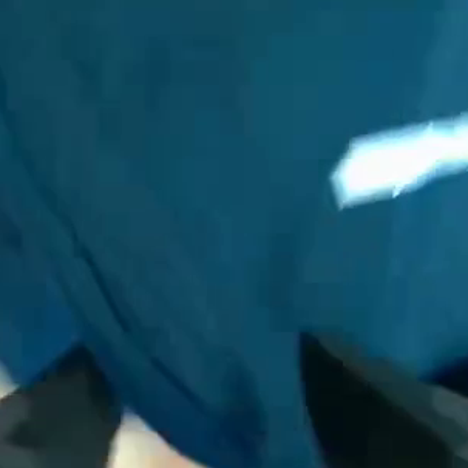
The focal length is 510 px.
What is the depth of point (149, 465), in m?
0.226
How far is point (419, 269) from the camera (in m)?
0.225
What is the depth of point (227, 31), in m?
0.212
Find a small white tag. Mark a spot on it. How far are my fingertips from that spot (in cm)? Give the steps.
Where the fingertips would meet: at (216, 348), depth ≈ 10.9 cm
Small white tag: at (397, 158), depth ≈ 23.0 cm
Forward = object depth − fingertip depth = 23.0 − 10.9 = 12.1 cm
Right of the fingertips ≈ 9.5 cm
Down from the fingertips ≈ -6.6 cm
Straight-line distance = √(forward² + right² + down²) = √(12.1² + 9.5² + (-6.6)²) = 16.7 cm
